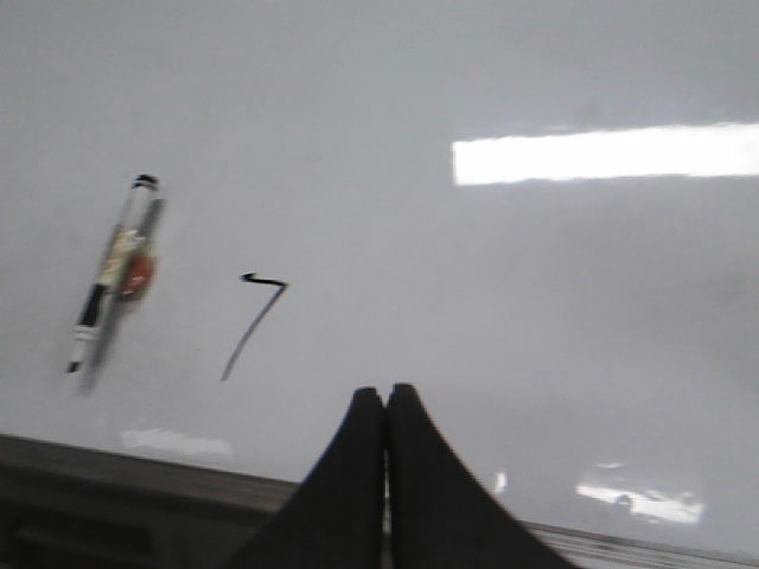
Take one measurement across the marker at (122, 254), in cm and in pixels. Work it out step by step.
Actual span ≈ 13.7 cm
Opposite edges: (76, 370), (153, 176)
Span in the image = √((153 - 76)² + (370 - 176)²) = 209 px
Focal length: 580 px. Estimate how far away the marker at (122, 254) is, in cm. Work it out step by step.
Depth = focal length · actual span / span in the image = 580 · 13.7 / 209 = 38.0 cm
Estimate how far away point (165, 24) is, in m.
0.475
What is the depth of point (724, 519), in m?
0.272
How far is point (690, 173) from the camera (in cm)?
32.2
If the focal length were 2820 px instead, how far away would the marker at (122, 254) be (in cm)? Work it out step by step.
Depth = focal length · actual span / span in the image = 2820 · 13.7 / 209 = 184.9 cm
